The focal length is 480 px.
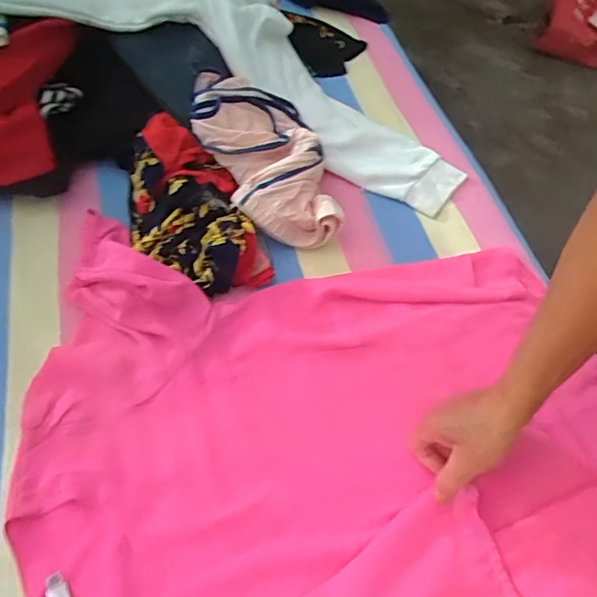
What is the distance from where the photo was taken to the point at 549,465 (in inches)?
18.25

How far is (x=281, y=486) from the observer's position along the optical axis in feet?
1.468

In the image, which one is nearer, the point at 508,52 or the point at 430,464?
the point at 430,464

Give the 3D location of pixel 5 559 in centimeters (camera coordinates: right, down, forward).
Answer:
(-24.1, 21.5, 39.7)

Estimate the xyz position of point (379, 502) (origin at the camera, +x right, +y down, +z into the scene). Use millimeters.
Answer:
(73, 184, 437)

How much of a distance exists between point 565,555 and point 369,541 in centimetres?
16.5

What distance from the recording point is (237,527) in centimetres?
42.7

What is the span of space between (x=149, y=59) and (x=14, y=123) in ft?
0.611

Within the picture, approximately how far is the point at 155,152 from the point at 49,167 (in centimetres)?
13.0

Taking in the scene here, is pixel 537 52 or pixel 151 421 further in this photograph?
pixel 537 52

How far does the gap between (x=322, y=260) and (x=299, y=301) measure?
0.341 feet

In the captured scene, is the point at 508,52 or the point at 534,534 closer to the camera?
the point at 534,534

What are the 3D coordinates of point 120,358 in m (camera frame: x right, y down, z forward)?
(-0.181, 0.061, 0.492)

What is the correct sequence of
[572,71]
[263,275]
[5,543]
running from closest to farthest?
[5,543] < [263,275] < [572,71]

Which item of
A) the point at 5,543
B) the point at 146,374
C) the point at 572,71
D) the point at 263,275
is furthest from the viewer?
the point at 572,71

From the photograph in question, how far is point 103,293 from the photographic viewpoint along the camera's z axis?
1.674 feet

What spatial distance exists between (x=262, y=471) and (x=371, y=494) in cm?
10.2

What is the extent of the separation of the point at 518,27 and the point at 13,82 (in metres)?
1.630

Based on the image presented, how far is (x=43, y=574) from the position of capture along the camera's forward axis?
39.8 cm

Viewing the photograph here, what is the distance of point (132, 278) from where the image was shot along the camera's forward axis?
0.503 m

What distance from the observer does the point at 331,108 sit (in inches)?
27.13

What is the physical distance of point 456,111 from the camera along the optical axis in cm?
146.2

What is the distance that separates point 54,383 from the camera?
47.6 cm
